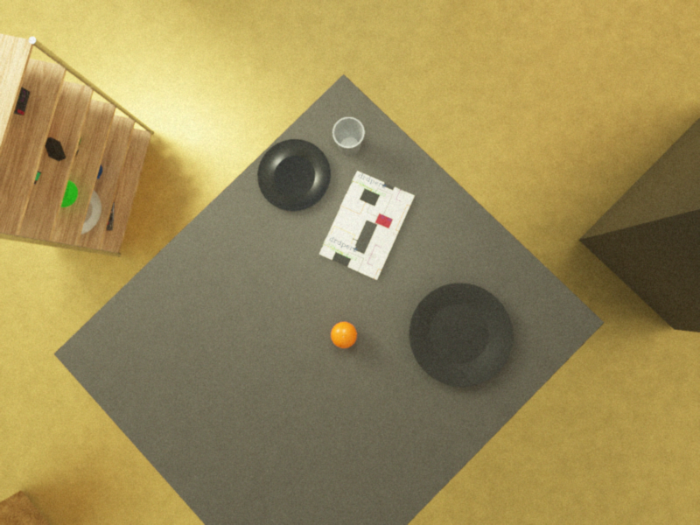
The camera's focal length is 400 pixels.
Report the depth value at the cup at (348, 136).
about 109.3 cm
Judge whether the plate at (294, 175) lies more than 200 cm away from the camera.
no
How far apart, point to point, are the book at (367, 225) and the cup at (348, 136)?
about 25.3 cm
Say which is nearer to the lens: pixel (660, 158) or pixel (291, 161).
pixel (291, 161)
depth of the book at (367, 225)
about 107.2 cm
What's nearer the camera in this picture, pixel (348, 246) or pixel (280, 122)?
pixel (348, 246)
